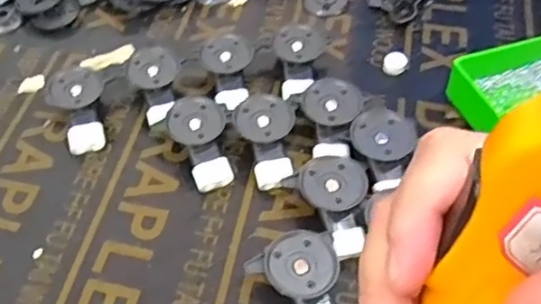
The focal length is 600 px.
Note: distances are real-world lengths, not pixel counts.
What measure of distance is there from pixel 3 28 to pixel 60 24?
5.2 cm

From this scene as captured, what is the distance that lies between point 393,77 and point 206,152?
17.4 centimetres

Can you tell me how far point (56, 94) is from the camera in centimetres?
44.2

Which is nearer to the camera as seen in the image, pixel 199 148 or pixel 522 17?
pixel 199 148

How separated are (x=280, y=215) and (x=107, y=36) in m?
0.241

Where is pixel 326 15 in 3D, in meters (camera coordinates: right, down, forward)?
(0.049, -0.122, 0.547)

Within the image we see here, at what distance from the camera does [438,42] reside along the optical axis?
20.59 inches

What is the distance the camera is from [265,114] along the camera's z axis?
1.417ft

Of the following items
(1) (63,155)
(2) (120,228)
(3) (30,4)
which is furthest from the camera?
(3) (30,4)

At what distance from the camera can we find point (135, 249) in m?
0.391

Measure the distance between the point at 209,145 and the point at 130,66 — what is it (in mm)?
99

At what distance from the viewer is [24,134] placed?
45.0 cm

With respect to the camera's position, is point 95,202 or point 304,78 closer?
point 95,202

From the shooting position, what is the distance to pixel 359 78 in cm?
50.5

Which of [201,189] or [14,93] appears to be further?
[14,93]

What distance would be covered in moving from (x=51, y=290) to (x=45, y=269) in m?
0.017

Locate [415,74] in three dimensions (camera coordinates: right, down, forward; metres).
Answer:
(0.117, -0.063, 0.499)

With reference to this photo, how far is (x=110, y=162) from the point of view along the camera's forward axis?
436 millimetres

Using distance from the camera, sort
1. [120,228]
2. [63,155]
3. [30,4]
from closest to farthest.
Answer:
[120,228]
[63,155]
[30,4]

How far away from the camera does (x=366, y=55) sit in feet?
1.693

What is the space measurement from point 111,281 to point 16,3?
31.2cm

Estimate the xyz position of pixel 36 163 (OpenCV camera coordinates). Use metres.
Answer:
(-0.176, 0.009, 0.434)

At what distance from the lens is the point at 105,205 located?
41.3 cm
